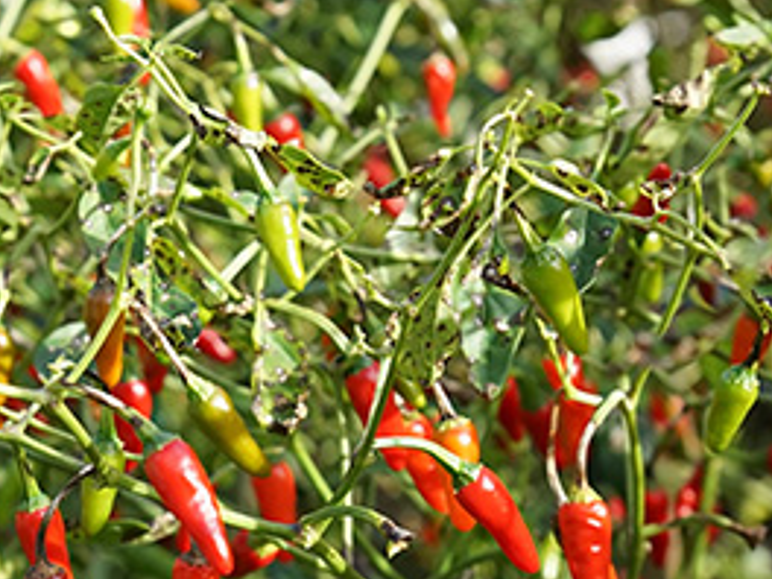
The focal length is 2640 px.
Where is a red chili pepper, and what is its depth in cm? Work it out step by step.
Location: (191, 498)
Endpoints: (162, 443), (229, 571)
Span in pixels = sqrt((229 - 162)^2 + (571 - 443)^2) = 144 px
Actual span: about 3.5 cm
Distance from the camera = focal length * actual span / span in pixels = 2640 * 3.5 / 144 = 64.2 cm
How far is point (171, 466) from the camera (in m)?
0.63
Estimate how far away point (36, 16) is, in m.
0.81
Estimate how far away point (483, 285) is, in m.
0.64
